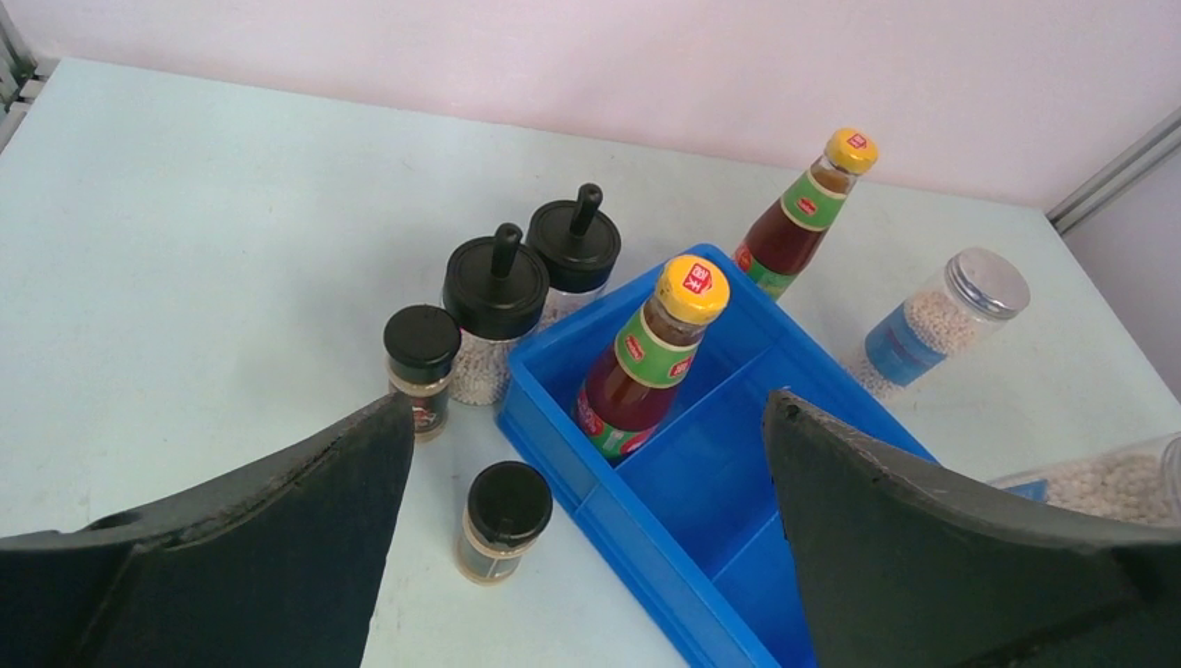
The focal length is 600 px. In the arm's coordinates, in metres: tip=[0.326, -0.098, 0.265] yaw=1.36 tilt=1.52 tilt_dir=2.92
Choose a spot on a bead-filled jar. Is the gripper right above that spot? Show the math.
Bead-filled jar: at (497, 281)
Spot straight below the gripper: (474, 617)
Error right in the image: about -0.017 m (measured parallel to the ground, though from here the point appears right of the landing spot)
Error up in the image: about 0.158 m
Image right, in the arm's axes = (cos(yaw), sin(yaw)) = (cos(1.36), sin(1.36)) = (0.209, 0.978)
Image up, in the arm's axes = (-sin(yaw), cos(yaw)) = (-0.978, 0.209)
Move = error right * image right + error up * image up = -0.017 * (0.209, 0.978) + 0.158 * (-0.978, 0.209) = (-0.158, 0.016) m
New position = tip + move = (0.326, -0.098) + (-0.158, 0.016) = (0.168, -0.082) m
Length of the move = sqrt((-0.158)^2 + 0.016^2) = 0.159 m
Lined up (within 0.02 m)? 0.159 >= 0.02, so no
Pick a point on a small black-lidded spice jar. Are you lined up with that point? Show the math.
Small black-lidded spice jar: at (419, 334)
Spot straight below the gripper: (474, 617)
Error right in the image: about -0.055 m
Error up in the image: about 0.118 m
Image right, in the arm's axes = (cos(yaw), sin(yaw)) = (cos(1.36), sin(1.36)) = (0.209, 0.978)
Image up, in the arm's axes = (-sin(yaw), cos(yaw)) = (-0.978, 0.209)
Move = error right * image right + error up * image up = -0.055 * (0.209, 0.978) + 0.118 * (-0.978, 0.209) = (-0.127, -0.029) m
New position = tip + move = (0.326, -0.098) + (-0.127, -0.029) = (0.199, -0.127) m
Length of the move = sqrt((-0.127)^2 + (-0.029)^2) = 0.130 m
Lined up (within 0.02 m)? 0.130 >= 0.02, so no
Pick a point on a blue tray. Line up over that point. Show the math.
Blue tray: at (674, 511)
Spot straight below the gripper: (474, 617)
Error right in the image: about 0.128 m
Error up in the image: about 0.074 m
Image right, in the arm's axes = (cos(yaw), sin(yaw)) = (cos(1.36), sin(1.36)) = (0.209, 0.978)
Image up, in the arm's axes = (-sin(yaw), cos(yaw)) = (-0.978, 0.209)
Move = error right * image right + error up * image up = 0.128 * (0.209, 0.978) + 0.074 * (-0.978, 0.209) = (-0.046, 0.141) m
New position = tip + move = (0.326, -0.098) + (-0.046, 0.141) = (0.280, 0.043) m
Length of the move = sqrt((-0.046)^2 + 0.141^2) = 0.148 m
Lined up before moving (within 0.02 m)? 0.148 >= 0.02, so no
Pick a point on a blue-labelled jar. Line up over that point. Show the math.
Blue-labelled jar: at (974, 295)
Spot straight below the gripper: (474, 617)
Error right in the image: about 0.307 m
Error up in the image: about 0.192 m
Image right, in the arm's axes = (cos(yaw), sin(yaw)) = (cos(1.36), sin(1.36)) = (0.209, 0.978)
Image up, in the arm's axes = (-sin(yaw), cos(yaw)) = (-0.978, 0.209)
Move = error right * image right + error up * image up = 0.307 * (0.209, 0.978) + 0.192 * (-0.978, 0.209) = (-0.124, 0.340) m
New position = tip + move = (0.326, -0.098) + (-0.124, 0.340) = (0.202, 0.242) m
Length of the move = sqrt((-0.124)^2 + 0.340^2) = 0.362 m
Lined up before moving (within 0.02 m)? 0.362 >= 0.02, so no
